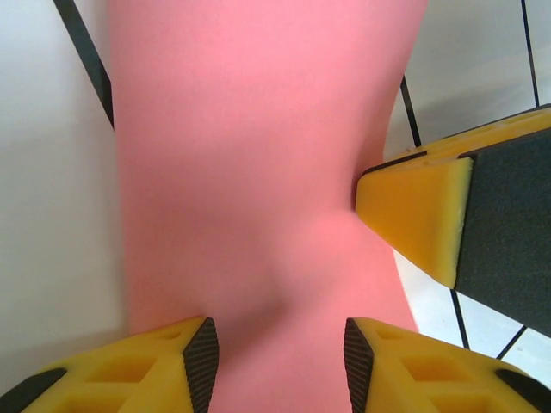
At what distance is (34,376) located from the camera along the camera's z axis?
0.201 ft

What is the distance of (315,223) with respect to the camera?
110 millimetres

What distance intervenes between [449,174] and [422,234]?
19 mm

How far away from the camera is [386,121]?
0.405 ft

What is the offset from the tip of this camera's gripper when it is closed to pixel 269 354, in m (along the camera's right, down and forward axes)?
(-0.003, 0.010, 0.010)

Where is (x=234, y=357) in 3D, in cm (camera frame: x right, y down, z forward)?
(-1.1, 4.3, 9.8)

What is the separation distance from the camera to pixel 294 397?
0.109 m

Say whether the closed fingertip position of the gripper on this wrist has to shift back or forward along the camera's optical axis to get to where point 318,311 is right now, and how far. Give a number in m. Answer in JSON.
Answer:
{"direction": "forward", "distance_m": 0.019}

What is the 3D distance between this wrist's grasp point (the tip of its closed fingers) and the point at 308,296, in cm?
2.0

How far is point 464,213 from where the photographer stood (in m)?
0.084

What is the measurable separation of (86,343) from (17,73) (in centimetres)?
6.1

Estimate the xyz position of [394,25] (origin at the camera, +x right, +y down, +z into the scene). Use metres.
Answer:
(0.044, -0.067, 0.124)

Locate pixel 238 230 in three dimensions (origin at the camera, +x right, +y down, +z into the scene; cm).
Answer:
(-1.0, 0.6, 9.6)

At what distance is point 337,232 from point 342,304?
0.025 m

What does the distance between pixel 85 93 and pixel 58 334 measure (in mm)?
55

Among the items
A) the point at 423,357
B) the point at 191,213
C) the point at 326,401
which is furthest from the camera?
the point at 326,401

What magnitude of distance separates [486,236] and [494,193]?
1.1 centimetres

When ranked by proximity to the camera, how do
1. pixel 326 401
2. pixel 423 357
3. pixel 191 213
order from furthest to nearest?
1. pixel 326 401
2. pixel 191 213
3. pixel 423 357

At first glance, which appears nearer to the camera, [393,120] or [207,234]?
[207,234]

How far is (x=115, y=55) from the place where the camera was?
79 mm

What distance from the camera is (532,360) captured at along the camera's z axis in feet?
0.631

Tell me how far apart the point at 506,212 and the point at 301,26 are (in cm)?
7.5

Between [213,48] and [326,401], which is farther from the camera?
[326,401]

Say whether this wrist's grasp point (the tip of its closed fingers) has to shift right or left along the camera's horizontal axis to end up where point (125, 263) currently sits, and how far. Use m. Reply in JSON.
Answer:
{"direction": "left", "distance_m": 0.037}

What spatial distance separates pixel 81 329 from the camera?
7.8cm

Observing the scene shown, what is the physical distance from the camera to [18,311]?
72 mm

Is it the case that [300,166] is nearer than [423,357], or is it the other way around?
[423,357]
